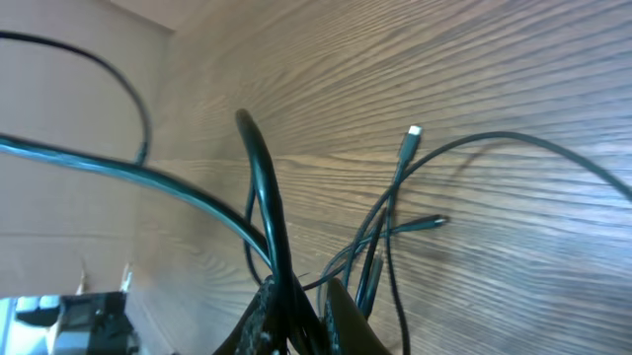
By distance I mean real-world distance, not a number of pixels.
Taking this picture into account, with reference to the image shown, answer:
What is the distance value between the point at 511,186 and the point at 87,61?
3.292 ft

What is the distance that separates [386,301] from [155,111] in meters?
0.890

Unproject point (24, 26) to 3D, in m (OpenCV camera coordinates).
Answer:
(-0.685, -0.354, 0.753)

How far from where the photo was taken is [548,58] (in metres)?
0.208

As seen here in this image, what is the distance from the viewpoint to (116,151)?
88.4cm

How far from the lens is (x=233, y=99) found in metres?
0.550

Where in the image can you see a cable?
(267, 197)

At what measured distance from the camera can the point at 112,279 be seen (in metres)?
0.875

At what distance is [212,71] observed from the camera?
64.3 centimetres

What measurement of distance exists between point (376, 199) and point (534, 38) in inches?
6.62

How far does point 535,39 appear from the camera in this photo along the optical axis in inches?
8.47

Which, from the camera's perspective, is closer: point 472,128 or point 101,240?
point 472,128

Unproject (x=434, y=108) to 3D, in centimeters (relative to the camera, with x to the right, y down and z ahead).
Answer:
(10.0, -5.5, 26.5)

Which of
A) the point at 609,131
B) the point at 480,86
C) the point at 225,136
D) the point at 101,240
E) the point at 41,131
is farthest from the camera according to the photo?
the point at 101,240

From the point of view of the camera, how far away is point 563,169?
19.4cm

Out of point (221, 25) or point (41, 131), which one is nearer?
point (221, 25)

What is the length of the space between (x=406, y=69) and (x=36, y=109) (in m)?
0.900

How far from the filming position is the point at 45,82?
78.2 centimetres
